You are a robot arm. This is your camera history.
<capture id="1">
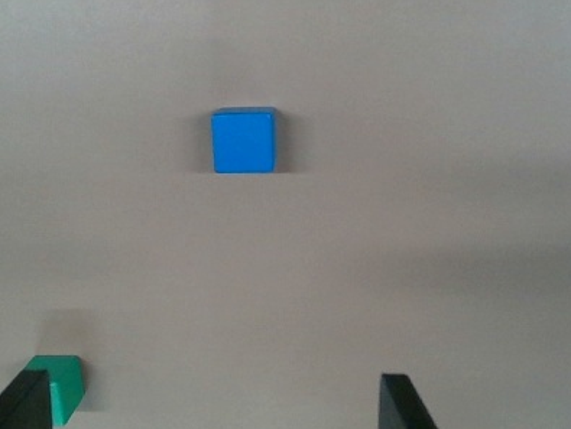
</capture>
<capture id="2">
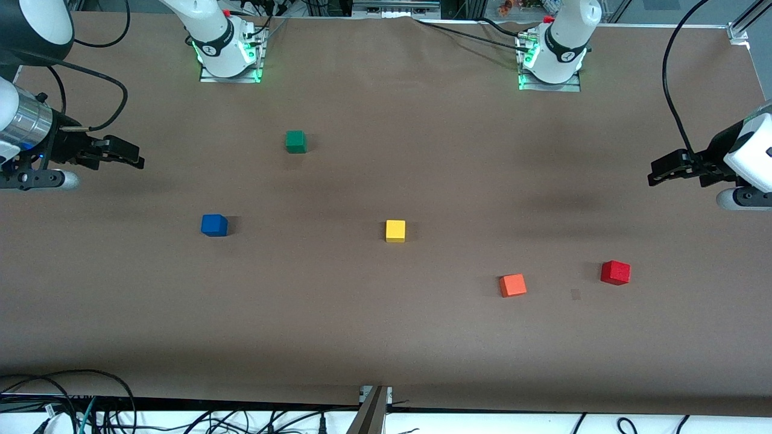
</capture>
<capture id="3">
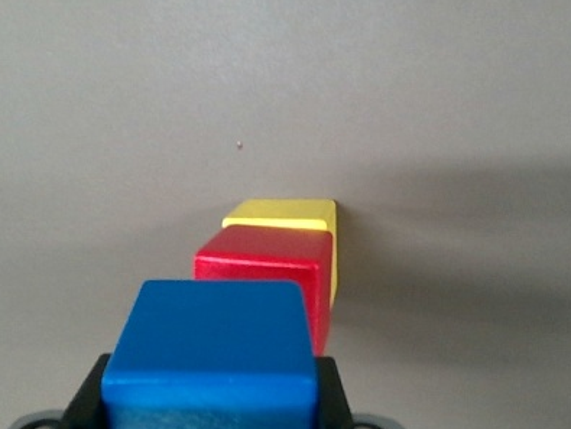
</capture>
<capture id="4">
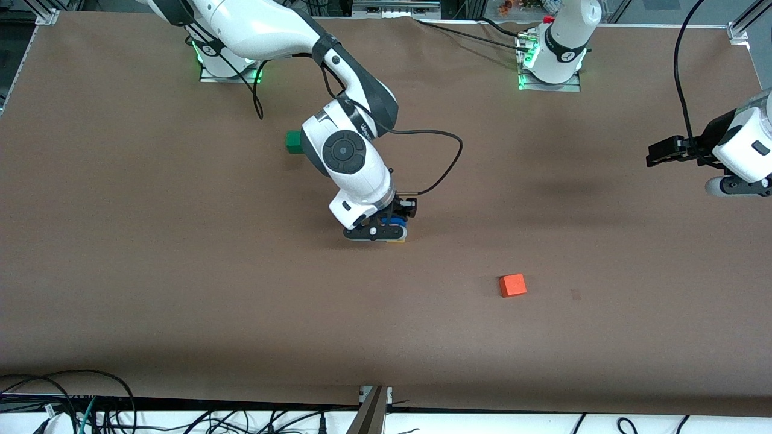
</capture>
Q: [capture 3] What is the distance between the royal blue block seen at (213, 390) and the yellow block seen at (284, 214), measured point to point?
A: 5.7 in
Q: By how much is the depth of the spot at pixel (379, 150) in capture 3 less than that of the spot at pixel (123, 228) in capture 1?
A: 9.7 in
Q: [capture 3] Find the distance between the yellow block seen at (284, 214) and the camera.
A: 10.6 in
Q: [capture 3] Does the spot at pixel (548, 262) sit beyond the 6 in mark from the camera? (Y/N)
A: Y
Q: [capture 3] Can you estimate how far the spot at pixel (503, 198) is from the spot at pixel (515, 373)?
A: 3.7 in
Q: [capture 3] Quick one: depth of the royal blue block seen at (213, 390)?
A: 5.1 in
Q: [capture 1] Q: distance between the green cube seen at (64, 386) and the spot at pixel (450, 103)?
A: 18.0 in
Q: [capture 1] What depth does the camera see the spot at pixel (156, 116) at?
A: 19.7 in
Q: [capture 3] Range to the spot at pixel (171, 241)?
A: 12.6 in
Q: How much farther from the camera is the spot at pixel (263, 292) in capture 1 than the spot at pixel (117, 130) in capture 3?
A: 9.5 in
